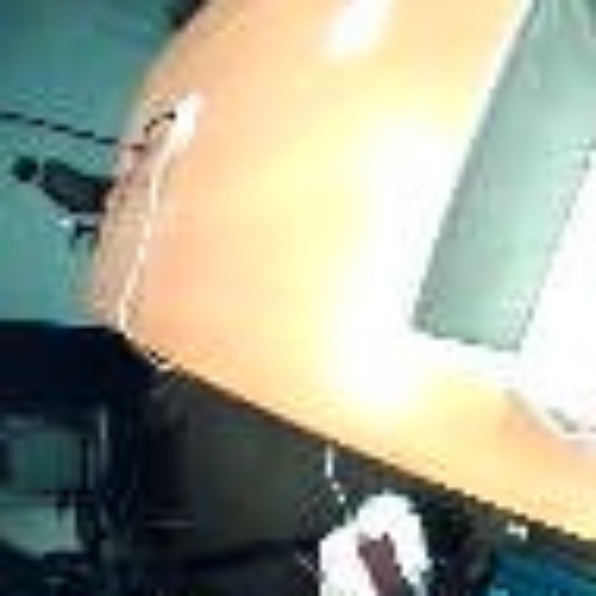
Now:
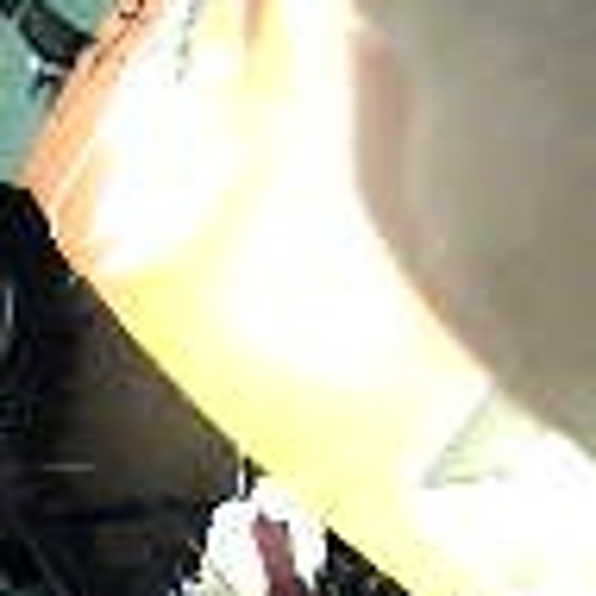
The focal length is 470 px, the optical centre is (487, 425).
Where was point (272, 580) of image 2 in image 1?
[383, 592]
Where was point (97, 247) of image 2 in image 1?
[168, 334]
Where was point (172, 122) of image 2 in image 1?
[203, 208]
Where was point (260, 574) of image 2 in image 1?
[370, 589]
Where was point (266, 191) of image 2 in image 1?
[290, 225]
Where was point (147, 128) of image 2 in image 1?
[184, 221]
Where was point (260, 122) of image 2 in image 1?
[272, 178]
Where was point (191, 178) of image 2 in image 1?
[230, 242]
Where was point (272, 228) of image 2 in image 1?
[302, 250]
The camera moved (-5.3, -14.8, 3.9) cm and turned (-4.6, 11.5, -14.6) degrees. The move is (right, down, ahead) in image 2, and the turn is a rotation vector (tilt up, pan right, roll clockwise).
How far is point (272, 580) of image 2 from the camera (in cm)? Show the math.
Same point in image 1: (383, 592)
Lens distortion: too large to triangulate
Depth by eye ≈ 103.3 cm
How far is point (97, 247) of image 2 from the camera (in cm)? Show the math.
Same point in image 1: (168, 334)
Lens distortion: too large to triangulate
Depth by eye ≈ 77.0 cm
